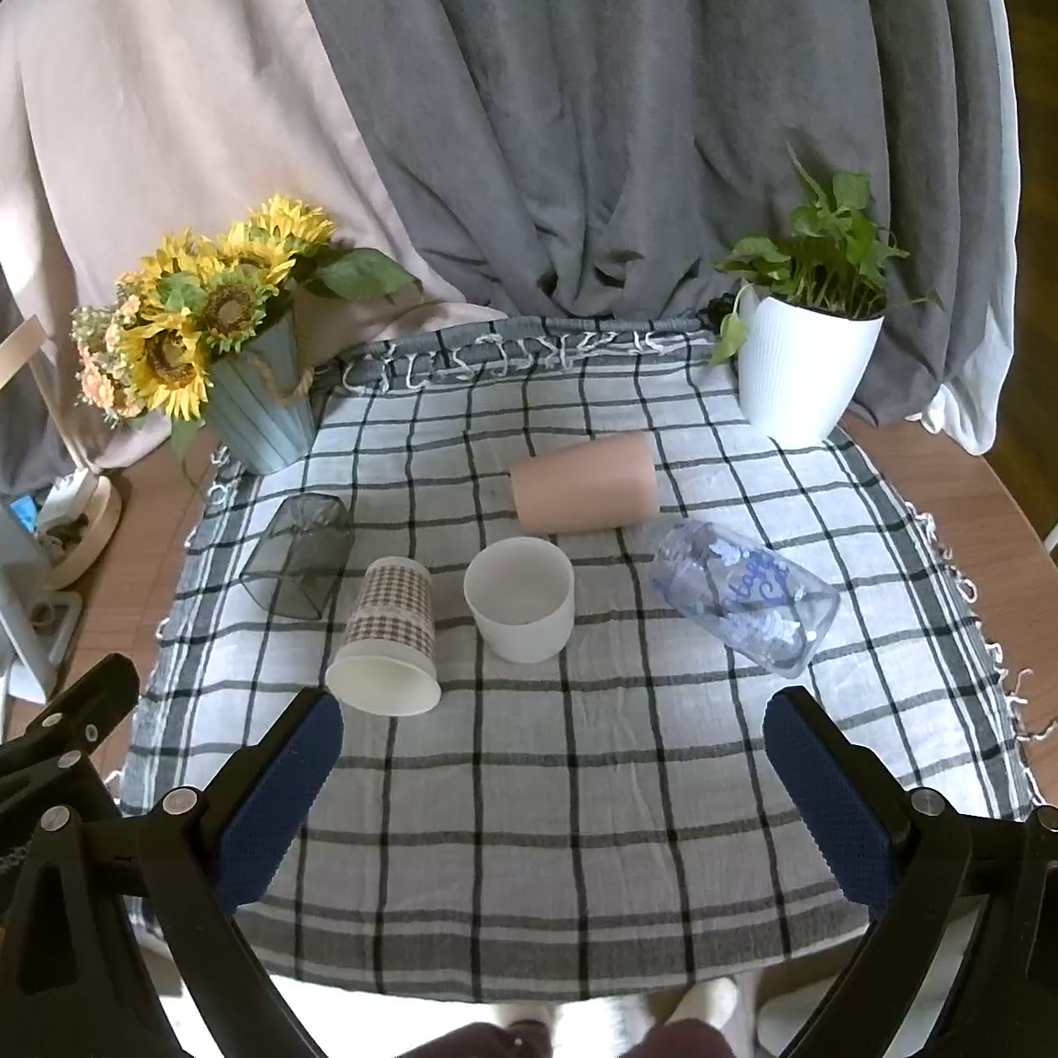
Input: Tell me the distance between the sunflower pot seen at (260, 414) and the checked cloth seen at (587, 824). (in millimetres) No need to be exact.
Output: My estimate is 454mm.
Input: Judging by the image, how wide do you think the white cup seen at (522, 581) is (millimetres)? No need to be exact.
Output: Best guess: 65mm.
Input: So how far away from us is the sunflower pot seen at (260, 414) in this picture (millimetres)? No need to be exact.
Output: The camera is 439mm from the sunflower pot seen at (260, 414).
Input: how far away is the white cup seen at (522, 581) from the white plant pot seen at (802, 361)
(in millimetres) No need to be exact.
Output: It comes to 308mm.
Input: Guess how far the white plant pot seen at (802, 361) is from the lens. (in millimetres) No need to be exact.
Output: Maybe 394mm.
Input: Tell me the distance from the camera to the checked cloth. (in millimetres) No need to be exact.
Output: It's 274mm away.
